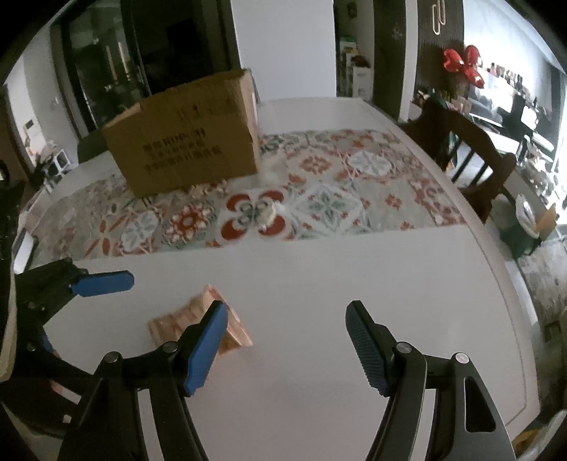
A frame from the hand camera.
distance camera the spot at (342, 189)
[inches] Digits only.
11.1
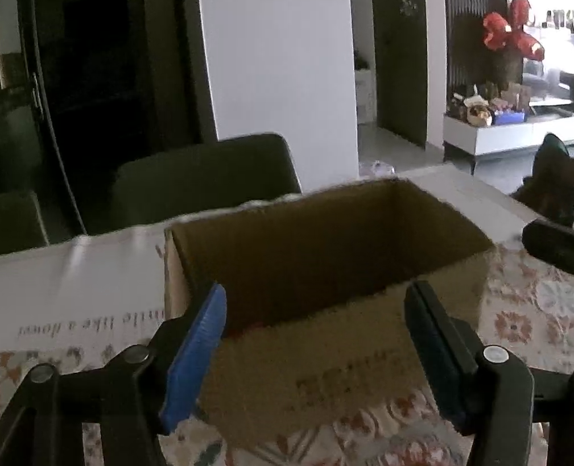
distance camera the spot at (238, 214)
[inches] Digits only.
12.1
